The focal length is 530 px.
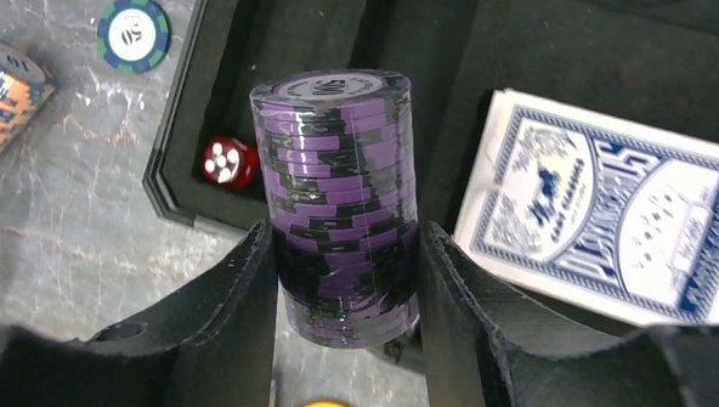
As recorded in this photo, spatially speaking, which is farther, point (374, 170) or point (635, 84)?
point (635, 84)

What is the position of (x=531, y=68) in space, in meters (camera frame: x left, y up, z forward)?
(-0.063, 0.050, 0.191)

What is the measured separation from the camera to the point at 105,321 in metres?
0.287

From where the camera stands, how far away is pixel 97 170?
0.279 m

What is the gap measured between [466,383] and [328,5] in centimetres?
18.6

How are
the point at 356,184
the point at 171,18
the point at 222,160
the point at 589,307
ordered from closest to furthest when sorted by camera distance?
the point at 356,184, the point at 589,307, the point at 222,160, the point at 171,18

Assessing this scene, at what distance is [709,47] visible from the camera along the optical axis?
0.184 metres

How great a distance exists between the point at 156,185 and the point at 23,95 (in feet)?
0.329

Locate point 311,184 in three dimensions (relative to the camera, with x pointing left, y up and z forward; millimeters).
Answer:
(11, 4, 117)

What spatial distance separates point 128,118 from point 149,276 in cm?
8.5

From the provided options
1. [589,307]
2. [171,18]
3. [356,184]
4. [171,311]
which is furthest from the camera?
[171,18]

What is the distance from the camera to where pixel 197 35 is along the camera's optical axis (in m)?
0.207

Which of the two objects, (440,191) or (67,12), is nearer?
(440,191)

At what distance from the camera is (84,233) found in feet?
0.930

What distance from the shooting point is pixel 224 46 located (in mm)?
206

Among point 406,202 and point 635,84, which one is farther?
point 635,84

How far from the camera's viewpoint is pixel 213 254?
275mm

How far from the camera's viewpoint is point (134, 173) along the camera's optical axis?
0.906ft

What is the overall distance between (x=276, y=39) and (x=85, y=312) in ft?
0.604

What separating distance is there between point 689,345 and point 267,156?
0.329ft

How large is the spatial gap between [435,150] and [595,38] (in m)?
0.071

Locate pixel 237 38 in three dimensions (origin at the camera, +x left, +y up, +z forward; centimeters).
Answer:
(5.1, 6.9, 21.5)

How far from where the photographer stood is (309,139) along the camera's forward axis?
113mm
